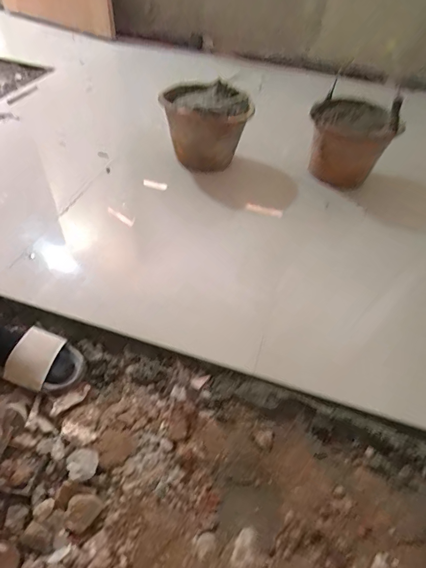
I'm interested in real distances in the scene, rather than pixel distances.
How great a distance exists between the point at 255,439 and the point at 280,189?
2.657ft

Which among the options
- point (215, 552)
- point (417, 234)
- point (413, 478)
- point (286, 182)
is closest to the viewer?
point (215, 552)

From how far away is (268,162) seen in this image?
3.922 ft

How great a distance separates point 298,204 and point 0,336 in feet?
2.964

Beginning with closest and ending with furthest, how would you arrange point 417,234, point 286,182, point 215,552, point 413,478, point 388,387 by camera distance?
point 215,552 < point 413,478 < point 417,234 < point 286,182 < point 388,387

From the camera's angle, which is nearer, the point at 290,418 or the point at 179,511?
the point at 179,511

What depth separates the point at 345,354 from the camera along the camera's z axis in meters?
1.347

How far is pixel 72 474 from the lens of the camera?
56.5 cm

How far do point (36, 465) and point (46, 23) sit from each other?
2255mm

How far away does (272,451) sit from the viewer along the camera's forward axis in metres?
0.622

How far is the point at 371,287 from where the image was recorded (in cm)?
124.6

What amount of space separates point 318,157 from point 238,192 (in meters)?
0.345

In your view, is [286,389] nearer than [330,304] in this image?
Yes

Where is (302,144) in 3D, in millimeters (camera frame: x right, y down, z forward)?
(285, -445, 1128)

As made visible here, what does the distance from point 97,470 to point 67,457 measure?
5.7cm

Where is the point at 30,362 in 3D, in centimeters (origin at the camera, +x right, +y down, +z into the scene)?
(-34.4, 14.8, 66.7)

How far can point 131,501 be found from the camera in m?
0.568

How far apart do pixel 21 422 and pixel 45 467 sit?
0.094 metres

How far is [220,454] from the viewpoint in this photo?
2.049 feet

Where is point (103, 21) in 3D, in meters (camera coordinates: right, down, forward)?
(-0.579, -1.388, 1.876)

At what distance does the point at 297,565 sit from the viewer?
1.701 ft

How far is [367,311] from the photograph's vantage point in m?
1.304
